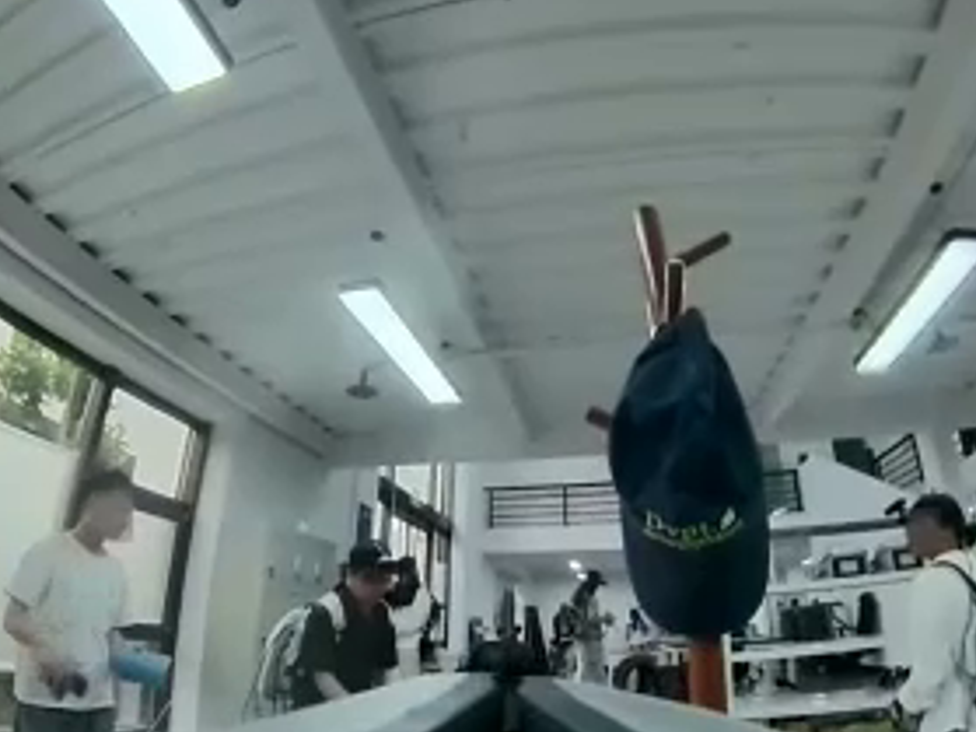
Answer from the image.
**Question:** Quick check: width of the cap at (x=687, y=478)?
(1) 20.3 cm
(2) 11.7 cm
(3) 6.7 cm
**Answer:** (2) 11.7 cm

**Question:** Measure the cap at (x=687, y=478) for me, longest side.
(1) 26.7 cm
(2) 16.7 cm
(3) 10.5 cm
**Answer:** (1) 26.7 cm

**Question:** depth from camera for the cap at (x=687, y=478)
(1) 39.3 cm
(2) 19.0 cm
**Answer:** (1) 39.3 cm

